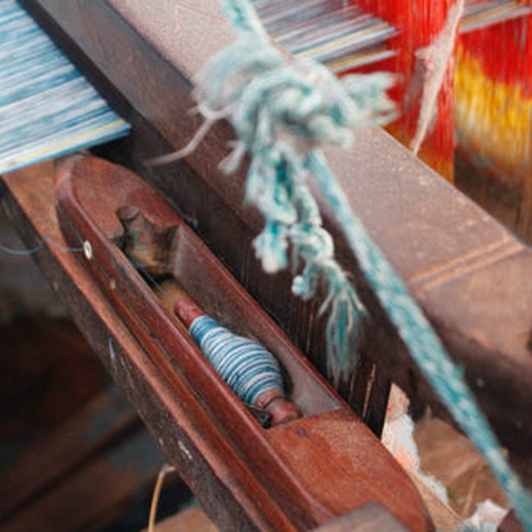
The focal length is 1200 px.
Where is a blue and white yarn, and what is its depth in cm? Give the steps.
Pixel: (236, 359)
Endpoints: (193, 321), (281, 391)
Size in pixels = sqrt((281 - 193)^2 + (391 - 321)^2) = 112 px
Actual size ≈ 6.3 cm
Distance from the camera = focal length * actual size / size in pixels = 1200 * 6.3 / 112 = 67.5 cm
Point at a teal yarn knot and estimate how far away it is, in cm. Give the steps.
Pixel: (285, 152)
Endpoints: (245, 2), (341, 378)
Size in pixels = sqrt((341 - 245)^2 + (378 - 2)^2) = 388 px
Actual size ≈ 15.7 cm
Distance from the camera = focal length * actual size / size in pixels = 1200 * 15.7 / 388 = 48.6 cm
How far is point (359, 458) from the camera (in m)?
0.62
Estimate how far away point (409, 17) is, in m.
0.89
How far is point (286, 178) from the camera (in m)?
0.50
